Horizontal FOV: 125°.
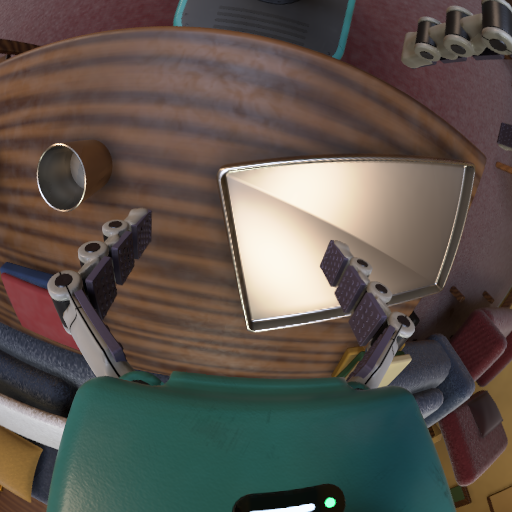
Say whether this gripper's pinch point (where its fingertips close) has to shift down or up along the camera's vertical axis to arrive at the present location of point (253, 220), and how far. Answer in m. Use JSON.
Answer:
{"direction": "up", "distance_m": 0.047}

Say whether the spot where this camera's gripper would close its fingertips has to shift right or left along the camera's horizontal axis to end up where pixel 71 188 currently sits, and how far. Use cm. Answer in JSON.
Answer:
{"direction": "left", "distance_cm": 29.9}

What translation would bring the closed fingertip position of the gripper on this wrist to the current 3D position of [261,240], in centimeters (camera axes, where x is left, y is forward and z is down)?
(-1.9, 25.2, -1.6)

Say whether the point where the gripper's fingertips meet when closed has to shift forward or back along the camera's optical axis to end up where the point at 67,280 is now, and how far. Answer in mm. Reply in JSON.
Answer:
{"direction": "back", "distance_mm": 82}

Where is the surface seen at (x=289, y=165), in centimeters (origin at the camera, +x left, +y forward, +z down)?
(-5.1, 33.7, -13.7)

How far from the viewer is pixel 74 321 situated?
0.062 metres

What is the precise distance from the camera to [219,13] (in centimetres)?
36.7

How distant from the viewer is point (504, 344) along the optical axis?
0.710 metres

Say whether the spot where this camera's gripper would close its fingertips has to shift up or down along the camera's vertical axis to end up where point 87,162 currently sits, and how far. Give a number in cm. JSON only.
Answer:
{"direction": "up", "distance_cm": 11.4}

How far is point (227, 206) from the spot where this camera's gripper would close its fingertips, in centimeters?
21.3

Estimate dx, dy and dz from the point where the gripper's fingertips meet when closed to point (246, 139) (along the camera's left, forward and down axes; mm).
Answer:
(5, 170, -162)

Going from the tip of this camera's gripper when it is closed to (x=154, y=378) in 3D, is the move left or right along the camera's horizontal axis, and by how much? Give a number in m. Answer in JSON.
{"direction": "left", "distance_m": 0.016}

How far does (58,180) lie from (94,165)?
0.308 ft

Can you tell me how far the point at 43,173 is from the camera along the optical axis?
0.233m

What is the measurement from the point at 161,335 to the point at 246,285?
267 mm

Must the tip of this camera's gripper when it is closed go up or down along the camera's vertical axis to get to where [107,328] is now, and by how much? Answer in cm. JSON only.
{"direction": "down", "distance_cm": 3.3}

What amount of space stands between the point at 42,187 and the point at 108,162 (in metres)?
0.115

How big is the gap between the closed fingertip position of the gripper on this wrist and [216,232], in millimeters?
255

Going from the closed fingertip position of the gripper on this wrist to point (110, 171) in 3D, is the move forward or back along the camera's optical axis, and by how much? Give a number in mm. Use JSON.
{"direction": "forward", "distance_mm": 164}

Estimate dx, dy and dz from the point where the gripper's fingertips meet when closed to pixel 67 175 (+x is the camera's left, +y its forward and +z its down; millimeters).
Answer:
(309, 143, -125)
